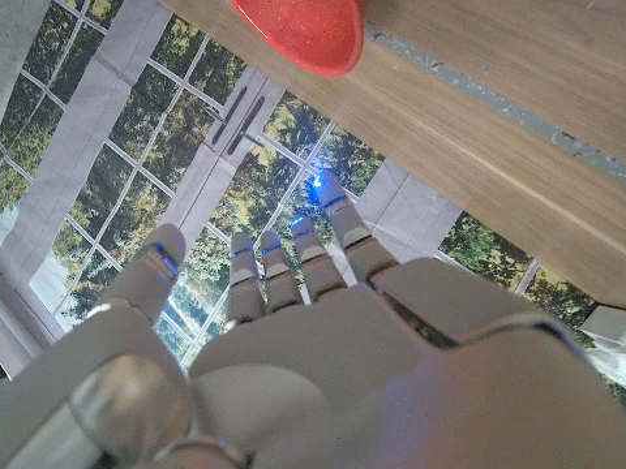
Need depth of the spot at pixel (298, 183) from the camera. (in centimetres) 55.2 cm
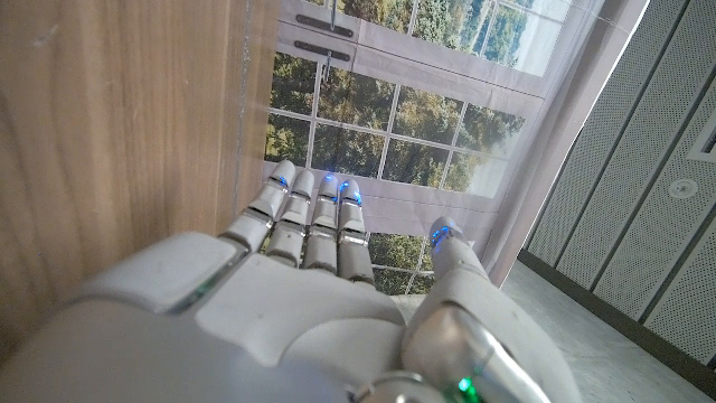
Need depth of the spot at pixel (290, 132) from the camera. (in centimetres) 61.2 cm
